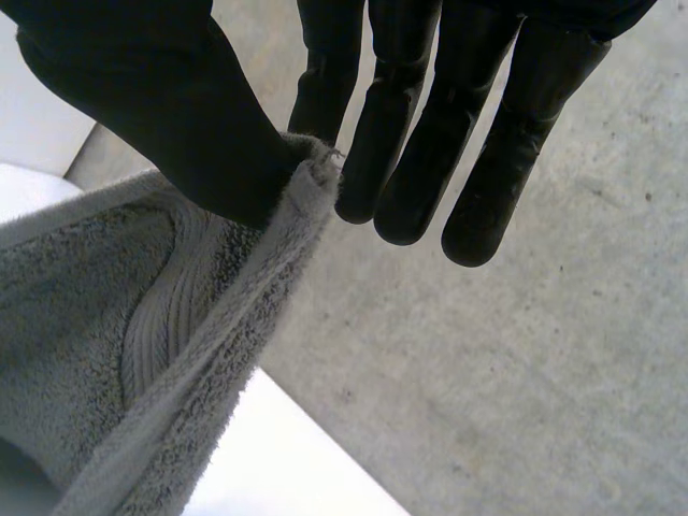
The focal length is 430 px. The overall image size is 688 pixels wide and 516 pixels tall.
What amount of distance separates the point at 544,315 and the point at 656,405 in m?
0.183

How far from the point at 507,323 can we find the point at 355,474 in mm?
338

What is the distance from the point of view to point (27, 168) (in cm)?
85.9

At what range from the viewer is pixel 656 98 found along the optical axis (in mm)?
598

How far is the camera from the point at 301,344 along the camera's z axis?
74.5cm

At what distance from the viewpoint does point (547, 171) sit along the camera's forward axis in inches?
25.07

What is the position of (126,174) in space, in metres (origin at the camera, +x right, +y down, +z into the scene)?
(-0.456, -0.170, 0.899)

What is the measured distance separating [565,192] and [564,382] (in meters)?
0.278

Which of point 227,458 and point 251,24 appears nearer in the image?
point 227,458

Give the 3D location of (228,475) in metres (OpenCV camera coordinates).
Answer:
(-0.136, 0.270, 0.513)

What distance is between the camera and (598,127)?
0.618 m

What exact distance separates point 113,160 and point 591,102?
0.913 meters

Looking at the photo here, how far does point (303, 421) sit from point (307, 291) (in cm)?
21.7

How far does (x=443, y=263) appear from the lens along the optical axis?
2.222ft

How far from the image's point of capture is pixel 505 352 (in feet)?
2.100

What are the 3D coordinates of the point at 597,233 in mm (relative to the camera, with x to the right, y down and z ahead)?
(374, -30, 611)

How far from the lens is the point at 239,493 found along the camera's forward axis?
0.500 meters

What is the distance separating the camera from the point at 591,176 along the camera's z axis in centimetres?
61.7

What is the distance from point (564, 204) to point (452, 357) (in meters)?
0.287

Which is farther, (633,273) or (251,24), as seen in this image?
(251,24)
